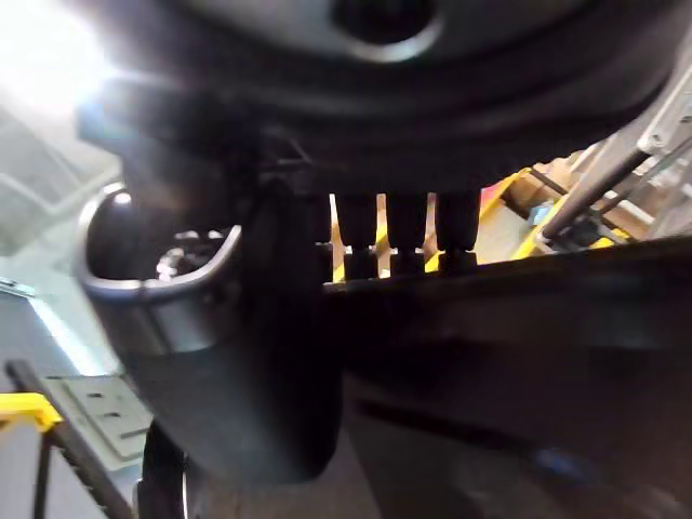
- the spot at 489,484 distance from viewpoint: 56 mm
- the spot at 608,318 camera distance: 46 mm
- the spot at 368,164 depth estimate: 52 mm
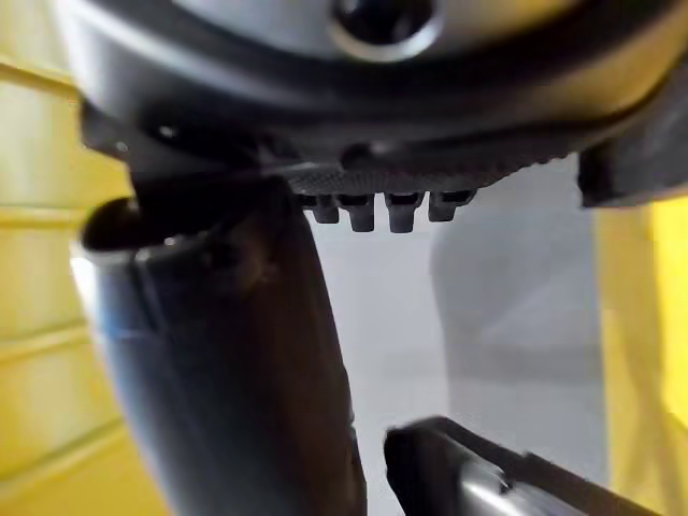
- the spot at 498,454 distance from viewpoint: 68 mm
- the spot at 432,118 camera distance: 63 mm
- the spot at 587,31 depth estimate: 54 mm
